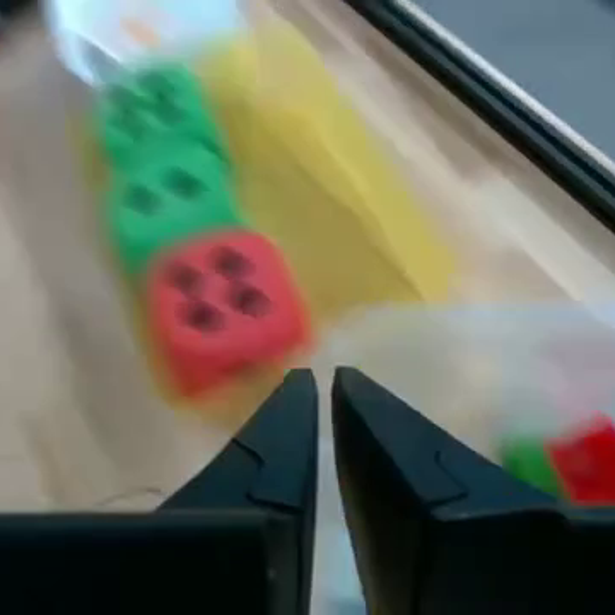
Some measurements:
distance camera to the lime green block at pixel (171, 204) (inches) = 13.1
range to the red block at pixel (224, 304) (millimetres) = 295
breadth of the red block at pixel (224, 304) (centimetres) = 7.7
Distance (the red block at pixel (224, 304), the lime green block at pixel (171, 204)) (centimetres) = 7.9
